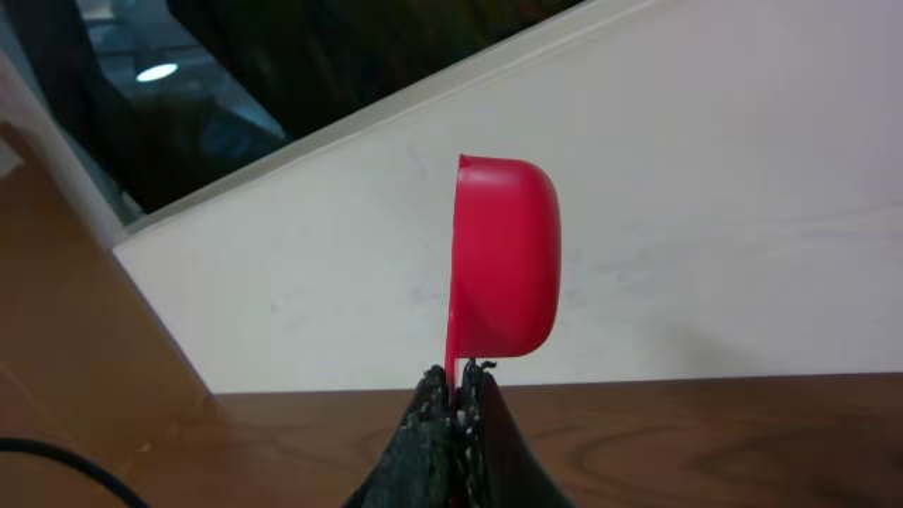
The width of the scoop at (505, 244) is 2.3 cm.
The length of the scoop at (505, 244) is about 4.4 cm.
